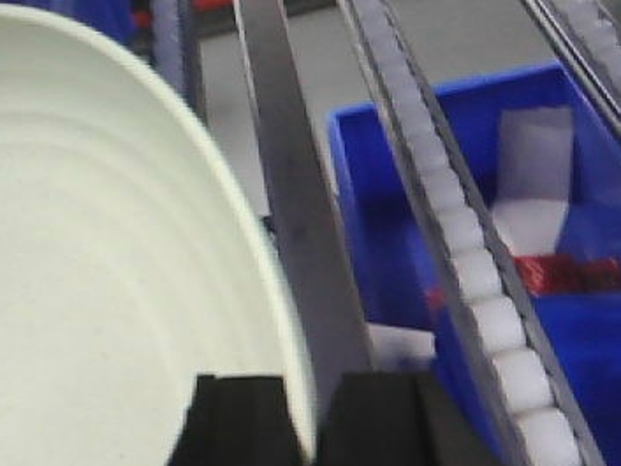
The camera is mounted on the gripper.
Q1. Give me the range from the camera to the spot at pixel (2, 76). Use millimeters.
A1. approximately 207 mm

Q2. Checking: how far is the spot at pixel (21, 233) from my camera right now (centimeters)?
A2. approximately 21.2 cm

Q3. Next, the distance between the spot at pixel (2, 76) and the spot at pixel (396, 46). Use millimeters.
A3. approximately 468 mm

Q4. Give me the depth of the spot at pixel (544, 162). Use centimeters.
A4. approximately 116.7 cm

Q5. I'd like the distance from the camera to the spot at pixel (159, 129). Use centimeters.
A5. approximately 17.8 cm

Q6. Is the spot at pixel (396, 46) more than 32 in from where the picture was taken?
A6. no

